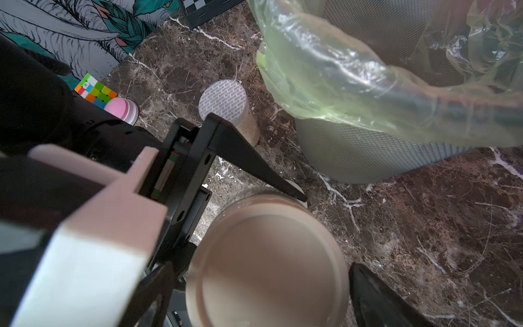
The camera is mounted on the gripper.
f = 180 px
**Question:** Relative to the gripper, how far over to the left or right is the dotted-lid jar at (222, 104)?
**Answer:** left: 0.062m

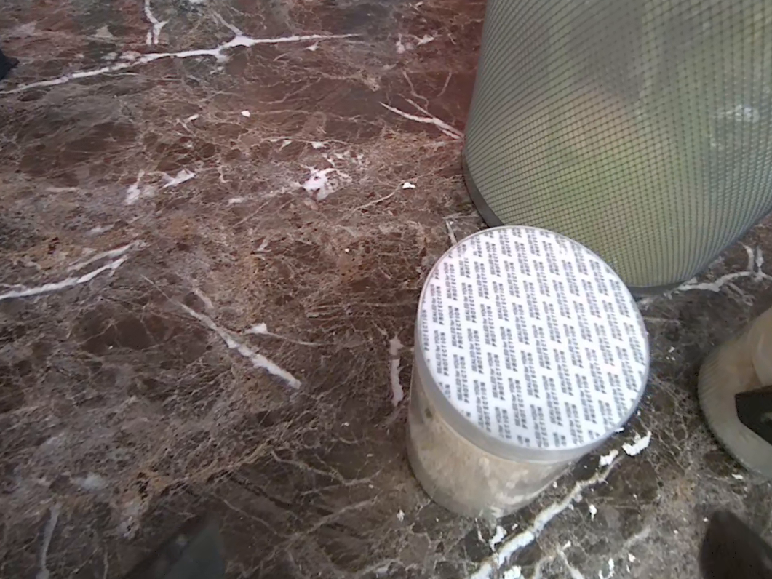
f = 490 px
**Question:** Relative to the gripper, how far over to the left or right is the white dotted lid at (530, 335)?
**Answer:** right: 0.025m

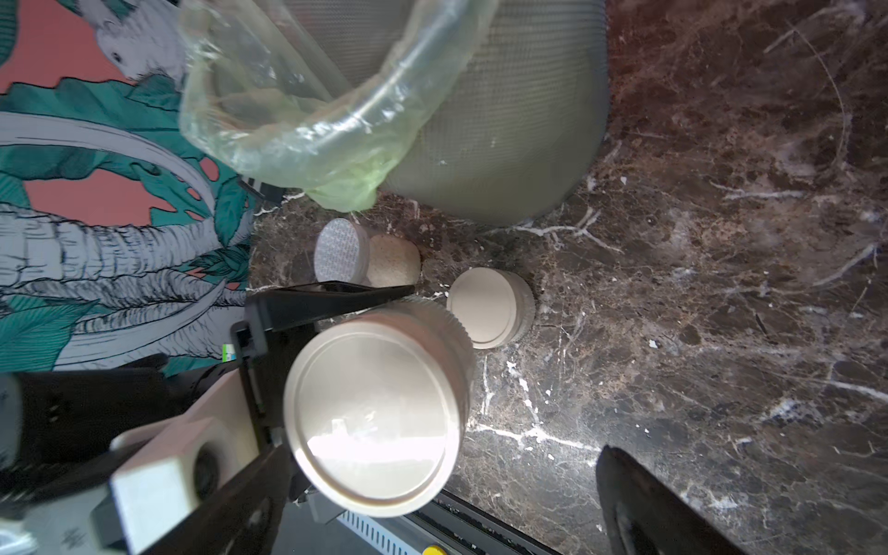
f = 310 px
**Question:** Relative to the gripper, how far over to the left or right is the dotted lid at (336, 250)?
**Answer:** left: 0.126m

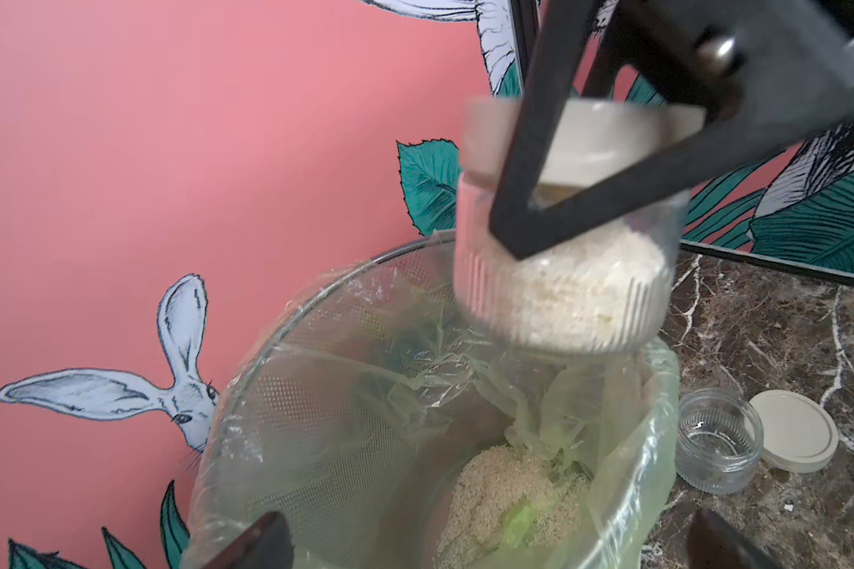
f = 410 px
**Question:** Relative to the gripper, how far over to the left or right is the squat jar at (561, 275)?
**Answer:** right: 0.023m

